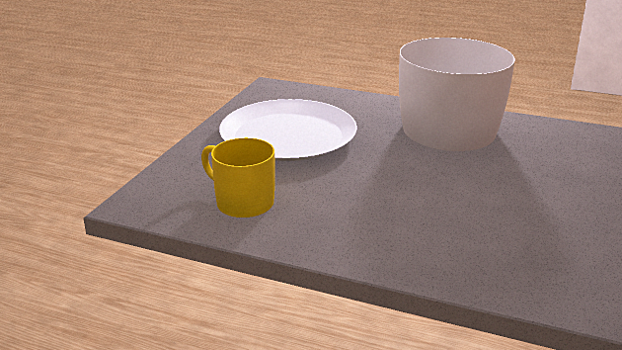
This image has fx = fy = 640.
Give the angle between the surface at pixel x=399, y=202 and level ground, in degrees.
roughly 0 degrees
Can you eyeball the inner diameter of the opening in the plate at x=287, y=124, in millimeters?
roughly 225 millimeters
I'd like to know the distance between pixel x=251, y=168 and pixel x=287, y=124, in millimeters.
roughly 298 millimeters
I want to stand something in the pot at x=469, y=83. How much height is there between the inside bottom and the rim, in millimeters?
roughly 132 millimeters
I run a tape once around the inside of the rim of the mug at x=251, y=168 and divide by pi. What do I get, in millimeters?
roughly 81 millimeters
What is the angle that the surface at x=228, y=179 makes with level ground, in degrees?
roughly 89 degrees
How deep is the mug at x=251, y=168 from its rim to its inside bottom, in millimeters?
roughly 73 millimeters
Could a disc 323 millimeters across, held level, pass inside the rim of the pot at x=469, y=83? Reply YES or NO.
NO
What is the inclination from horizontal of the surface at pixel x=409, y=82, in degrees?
roughly 88 degrees
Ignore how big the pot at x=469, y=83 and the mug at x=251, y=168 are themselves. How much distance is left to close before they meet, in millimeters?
roughly 270 millimeters
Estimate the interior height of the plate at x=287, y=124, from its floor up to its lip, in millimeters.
roughly 17 millimeters
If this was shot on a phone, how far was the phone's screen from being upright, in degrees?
roughly 30 degrees
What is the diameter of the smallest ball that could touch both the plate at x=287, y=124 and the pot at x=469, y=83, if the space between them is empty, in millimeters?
roughly 79 millimeters
